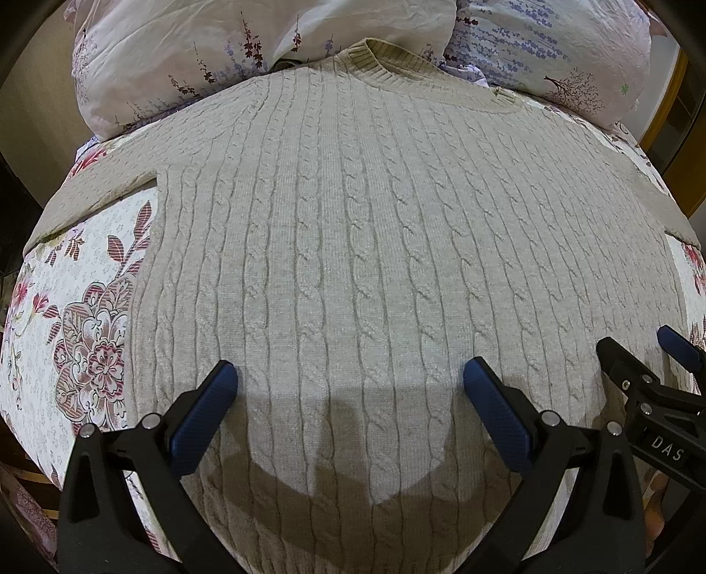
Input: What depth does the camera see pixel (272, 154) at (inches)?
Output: About 6.6 inches from the camera.
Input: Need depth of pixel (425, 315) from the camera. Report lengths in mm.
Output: The depth is 117 millimetres.
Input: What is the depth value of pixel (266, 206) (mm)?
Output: Pixel (266, 206) sits about 144 millimetres away.
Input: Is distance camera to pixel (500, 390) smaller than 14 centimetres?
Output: yes
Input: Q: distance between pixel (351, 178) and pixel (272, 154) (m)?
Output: The distance is about 0.063 metres.
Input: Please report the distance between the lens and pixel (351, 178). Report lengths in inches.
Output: About 6.1 inches.
